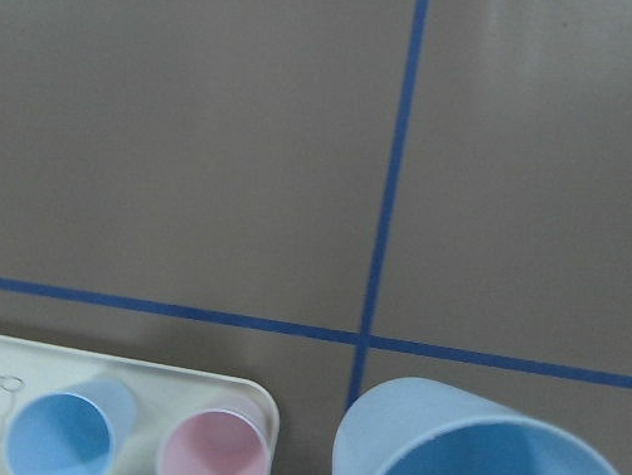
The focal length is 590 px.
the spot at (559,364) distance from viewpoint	485 millimetres
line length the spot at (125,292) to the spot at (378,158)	240 millimetres
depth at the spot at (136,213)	488 millimetres
